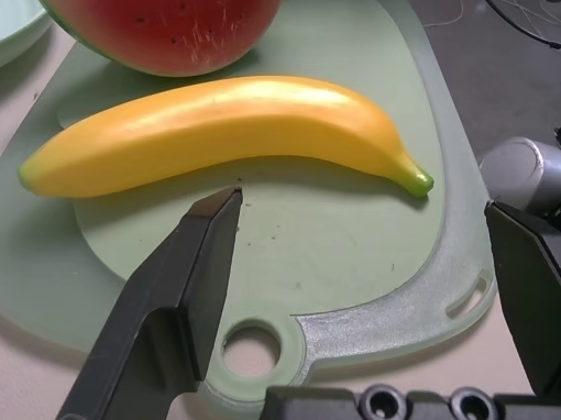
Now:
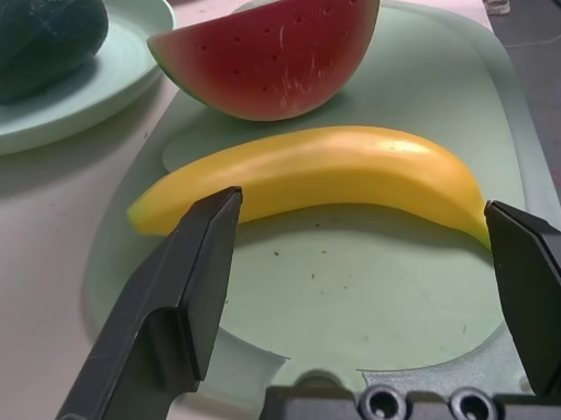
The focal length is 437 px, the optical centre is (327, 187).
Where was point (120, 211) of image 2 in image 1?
[10, 177]
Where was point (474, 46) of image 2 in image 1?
[386, 8]
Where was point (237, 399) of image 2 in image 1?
hidden
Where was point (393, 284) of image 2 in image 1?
[321, 231]
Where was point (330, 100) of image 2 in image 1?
[245, 58]
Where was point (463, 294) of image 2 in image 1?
[390, 235]
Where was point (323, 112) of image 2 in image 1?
[238, 69]
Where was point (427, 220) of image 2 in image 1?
[350, 169]
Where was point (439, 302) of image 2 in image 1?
[367, 245]
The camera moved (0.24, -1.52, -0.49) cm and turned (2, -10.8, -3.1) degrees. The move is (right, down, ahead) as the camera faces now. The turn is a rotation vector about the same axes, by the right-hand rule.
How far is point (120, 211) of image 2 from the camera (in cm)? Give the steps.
In image 1: (10, 177)
Lens distortion: small
Without the rotation = (10, 177) rotated by (-2, 10.8, 3.1) degrees = (122, 179)
Disparity in y = 179 - 211 = -32 px
Pixels from centre = 179 - 187 = -8 px
Depth = (focal length * move down - pixels from centre * move ahead) / disparity = (437 * (-1.52) - (-8) * (-0.49)) / (-32) = (-664.24 - 3.92) / (-32) = -668.16 / (-32) = 20.9 cm
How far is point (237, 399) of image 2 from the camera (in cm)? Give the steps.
In image 1: hidden, so can't triangulate
Depth by eye: about 15.1 cm
